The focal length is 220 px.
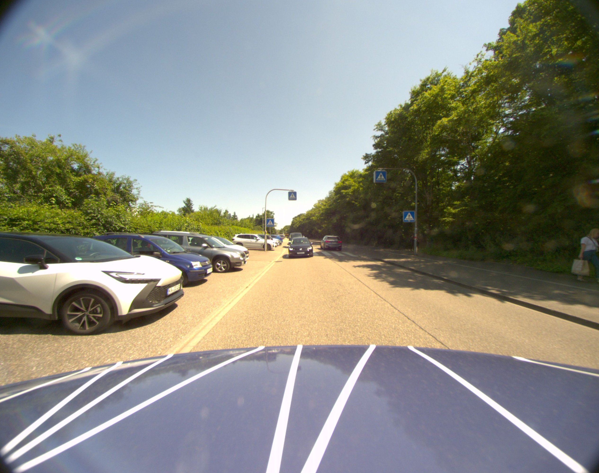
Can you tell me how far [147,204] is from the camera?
655 inches

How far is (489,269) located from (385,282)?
5802 mm

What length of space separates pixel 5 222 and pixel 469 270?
1673cm

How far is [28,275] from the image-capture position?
10.4 feet

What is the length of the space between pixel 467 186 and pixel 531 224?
13.7ft

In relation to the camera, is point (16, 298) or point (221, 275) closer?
point (16, 298)

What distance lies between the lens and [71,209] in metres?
11.6

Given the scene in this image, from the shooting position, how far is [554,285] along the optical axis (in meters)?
6.86

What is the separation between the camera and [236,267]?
9.13 m

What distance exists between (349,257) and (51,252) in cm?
1530

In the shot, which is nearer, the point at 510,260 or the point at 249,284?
the point at 249,284

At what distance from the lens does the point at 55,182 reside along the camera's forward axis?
1087cm

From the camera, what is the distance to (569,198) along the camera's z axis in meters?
8.10

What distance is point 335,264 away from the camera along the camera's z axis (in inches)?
500

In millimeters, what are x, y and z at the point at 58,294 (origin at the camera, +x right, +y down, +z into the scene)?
(-3575, 864, 3207)

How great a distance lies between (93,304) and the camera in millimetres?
3199

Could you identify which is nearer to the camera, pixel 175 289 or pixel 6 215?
pixel 175 289

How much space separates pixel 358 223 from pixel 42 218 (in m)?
29.3

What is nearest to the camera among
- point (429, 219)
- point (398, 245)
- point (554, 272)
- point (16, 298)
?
point (16, 298)

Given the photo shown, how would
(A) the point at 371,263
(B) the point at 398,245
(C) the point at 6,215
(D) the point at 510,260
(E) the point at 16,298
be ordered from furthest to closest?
(B) the point at 398,245
(A) the point at 371,263
(D) the point at 510,260
(C) the point at 6,215
(E) the point at 16,298

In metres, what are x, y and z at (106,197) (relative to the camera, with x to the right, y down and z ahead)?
(-10.61, -2.16, 11.92)

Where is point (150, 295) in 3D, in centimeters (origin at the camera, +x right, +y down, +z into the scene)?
(-256, 101, 372)

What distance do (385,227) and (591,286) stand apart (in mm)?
18744
